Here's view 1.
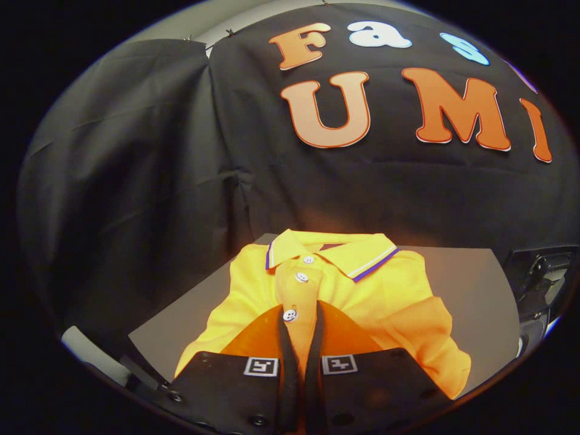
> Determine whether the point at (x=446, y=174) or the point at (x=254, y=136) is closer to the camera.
point at (x=446, y=174)
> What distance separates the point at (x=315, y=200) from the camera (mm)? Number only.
723
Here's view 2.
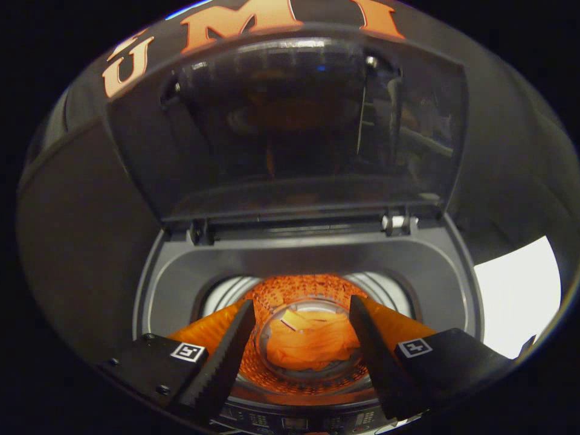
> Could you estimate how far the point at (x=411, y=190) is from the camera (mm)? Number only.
184
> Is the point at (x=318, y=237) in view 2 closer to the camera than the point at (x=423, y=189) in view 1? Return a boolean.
True
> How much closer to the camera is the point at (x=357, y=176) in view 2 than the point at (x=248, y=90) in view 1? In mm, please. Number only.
415
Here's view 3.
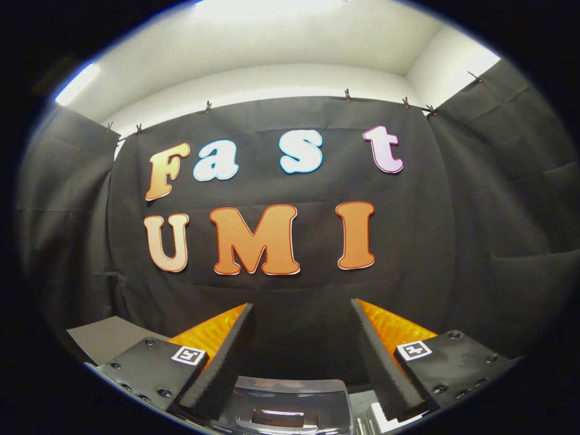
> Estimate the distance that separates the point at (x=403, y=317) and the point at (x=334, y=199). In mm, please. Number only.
742
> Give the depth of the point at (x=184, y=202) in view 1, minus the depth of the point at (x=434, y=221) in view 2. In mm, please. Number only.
383
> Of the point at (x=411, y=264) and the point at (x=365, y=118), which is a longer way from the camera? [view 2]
point at (x=411, y=264)
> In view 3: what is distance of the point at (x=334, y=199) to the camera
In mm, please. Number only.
781
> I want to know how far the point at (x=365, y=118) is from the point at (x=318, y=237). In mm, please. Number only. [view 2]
146
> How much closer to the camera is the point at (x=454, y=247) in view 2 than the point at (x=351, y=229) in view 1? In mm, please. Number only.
543
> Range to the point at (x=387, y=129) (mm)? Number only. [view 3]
831
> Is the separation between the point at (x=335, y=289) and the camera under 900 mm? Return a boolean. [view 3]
True
